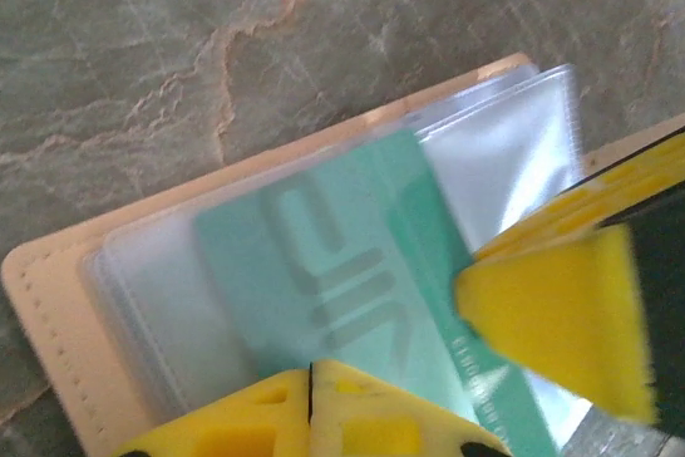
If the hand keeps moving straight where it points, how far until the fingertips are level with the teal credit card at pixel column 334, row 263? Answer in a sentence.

The axial distance from the jaws to the teal credit card at pixel column 334, row 263 is 19 millimeters.

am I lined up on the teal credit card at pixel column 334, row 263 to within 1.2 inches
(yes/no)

Yes.

